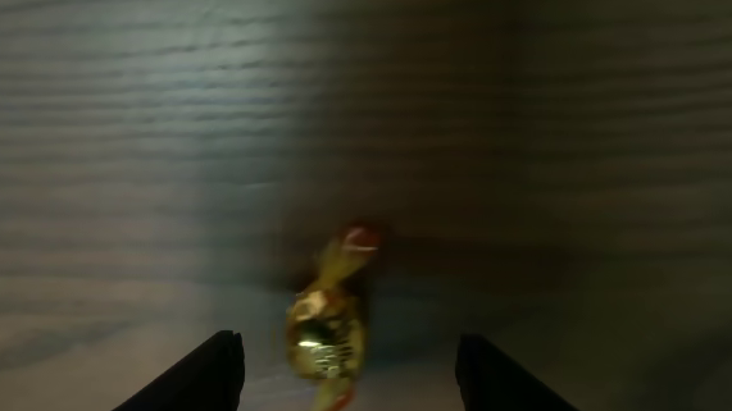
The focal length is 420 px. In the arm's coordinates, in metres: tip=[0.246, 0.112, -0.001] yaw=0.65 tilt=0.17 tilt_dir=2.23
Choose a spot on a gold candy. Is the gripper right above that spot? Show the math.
Gold candy: at (326, 330)
Spot straight below the gripper: (357, 324)
Offset right in the picture: about -0.008 m
Offset up in the picture: about 0.000 m
Picture right, in the arm's axes = (cos(yaw), sin(yaw)) = (cos(0.65), sin(0.65)) = (0.796, 0.605)
Picture up, in the arm's axes = (-sin(yaw), cos(yaw)) = (-0.605, 0.796)
Move = offset right * picture right + offset up * picture up = -0.008 * (0.796, 0.605) + 0.000 * (-0.605, 0.796) = (-0.006, -0.005) m
Goal = tip + move = (0.246, 0.112) + (-0.006, -0.005) = (0.240, 0.107) m
Distance to move = sqrt((-0.006)^2 + (-0.005)^2) = 0.008 m
Lined up (within 0.02 m)? 0.008 < 0.02, so yes
